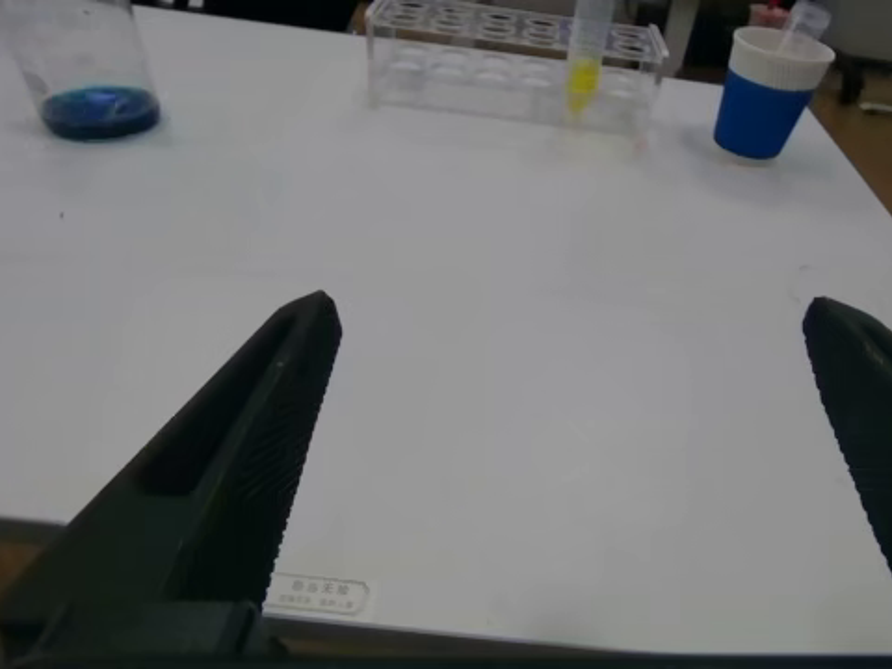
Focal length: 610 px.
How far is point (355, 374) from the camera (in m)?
0.294
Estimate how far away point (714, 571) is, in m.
0.243
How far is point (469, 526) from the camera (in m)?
0.244
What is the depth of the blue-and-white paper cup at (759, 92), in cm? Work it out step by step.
Actual size ≈ 6.4 cm
Edges: (725, 86), (807, 102)
Apparent size = √((807 - 725)² + (102 - 86)²) = 84 px
Depth = focal length · actual size / apparent size = 610 · 6.4 / 84 = 46.5 cm
